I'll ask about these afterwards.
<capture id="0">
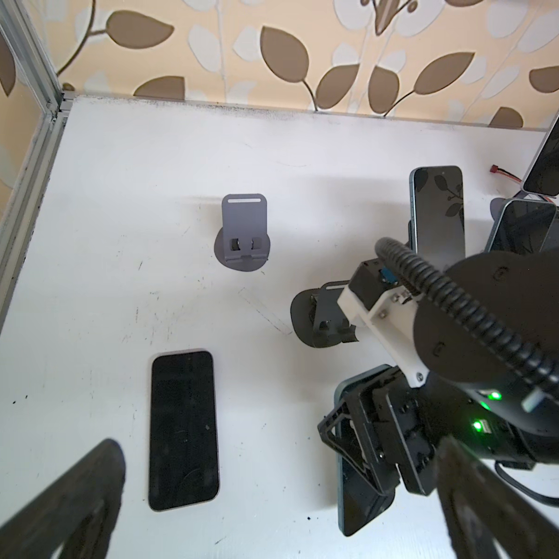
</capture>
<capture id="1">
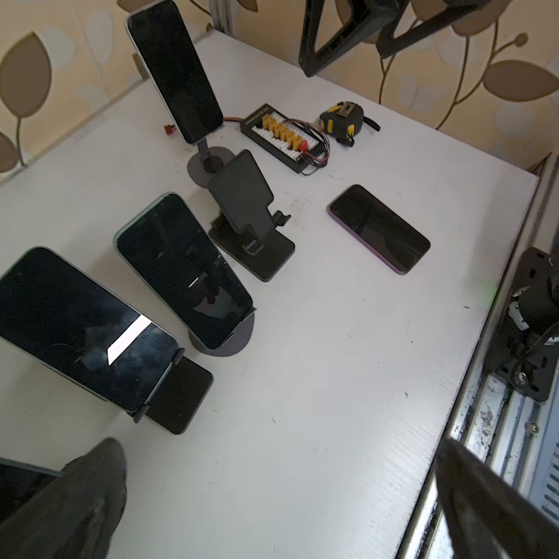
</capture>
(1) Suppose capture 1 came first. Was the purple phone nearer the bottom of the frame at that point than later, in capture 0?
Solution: no
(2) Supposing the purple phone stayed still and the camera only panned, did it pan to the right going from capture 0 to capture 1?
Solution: no
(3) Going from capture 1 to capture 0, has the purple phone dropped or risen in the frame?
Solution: dropped
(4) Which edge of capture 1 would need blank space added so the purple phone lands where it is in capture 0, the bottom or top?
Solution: top
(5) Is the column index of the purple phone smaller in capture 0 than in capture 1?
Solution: yes
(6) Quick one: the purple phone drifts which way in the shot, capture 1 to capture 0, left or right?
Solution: left
